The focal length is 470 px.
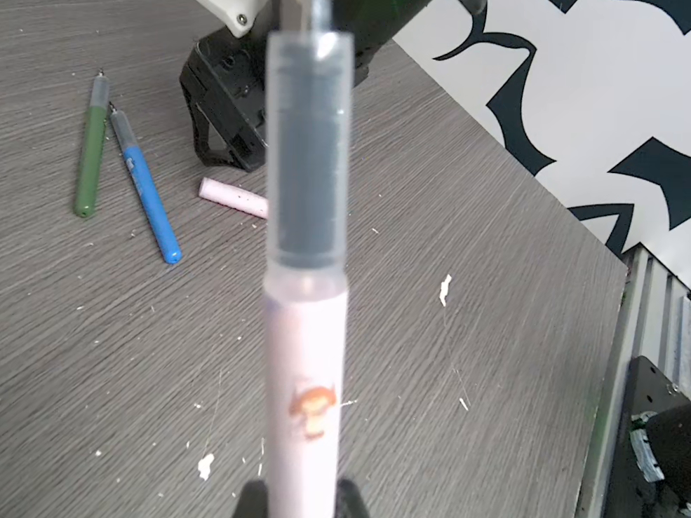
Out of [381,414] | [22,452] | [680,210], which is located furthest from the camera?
[680,210]

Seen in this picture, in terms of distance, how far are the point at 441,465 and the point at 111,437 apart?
195mm

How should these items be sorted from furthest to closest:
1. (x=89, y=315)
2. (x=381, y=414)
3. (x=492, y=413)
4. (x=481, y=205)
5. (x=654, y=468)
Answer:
(x=481, y=205) > (x=654, y=468) > (x=492, y=413) > (x=381, y=414) > (x=89, y=315)

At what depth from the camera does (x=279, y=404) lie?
0.199 feet

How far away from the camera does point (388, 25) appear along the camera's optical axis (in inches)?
7.92

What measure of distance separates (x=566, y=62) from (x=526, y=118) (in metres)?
0.075

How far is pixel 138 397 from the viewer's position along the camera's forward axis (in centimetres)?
22.2

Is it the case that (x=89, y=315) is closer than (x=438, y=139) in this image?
Yes

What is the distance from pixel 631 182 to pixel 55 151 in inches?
25.19

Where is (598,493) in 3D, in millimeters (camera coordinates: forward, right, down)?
(359, 175, 154)

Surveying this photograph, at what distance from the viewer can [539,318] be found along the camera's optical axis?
0.448 meters

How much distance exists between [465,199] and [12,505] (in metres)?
0.436

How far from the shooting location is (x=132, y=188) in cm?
28.4

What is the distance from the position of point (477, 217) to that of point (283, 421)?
17.91 inches

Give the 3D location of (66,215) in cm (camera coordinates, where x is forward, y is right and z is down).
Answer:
(25.0, -15.9, -2.3)

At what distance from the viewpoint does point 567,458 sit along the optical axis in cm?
36.8

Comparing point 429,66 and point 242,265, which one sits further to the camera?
point 429,66

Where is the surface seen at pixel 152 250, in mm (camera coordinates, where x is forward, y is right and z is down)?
(268, -115, -5)

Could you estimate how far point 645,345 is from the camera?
0.510 m

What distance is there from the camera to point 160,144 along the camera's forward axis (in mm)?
316

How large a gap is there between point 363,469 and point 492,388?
0.452ft

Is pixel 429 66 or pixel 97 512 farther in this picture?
pixel 429 66

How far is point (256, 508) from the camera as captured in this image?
0.270 feet
